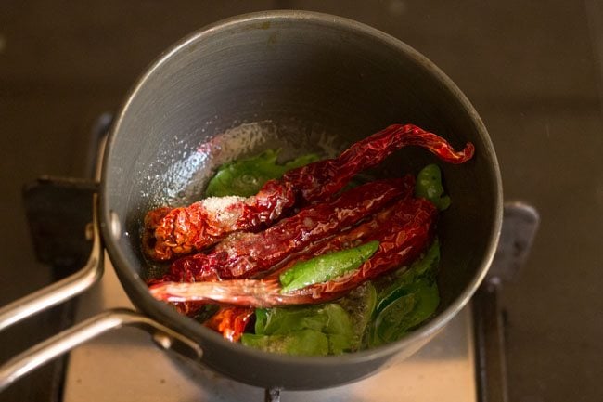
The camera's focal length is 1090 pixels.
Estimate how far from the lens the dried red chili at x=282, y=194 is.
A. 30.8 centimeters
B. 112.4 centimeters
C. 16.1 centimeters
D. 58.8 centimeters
A
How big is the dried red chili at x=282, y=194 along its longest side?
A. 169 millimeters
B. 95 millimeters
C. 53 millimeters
B
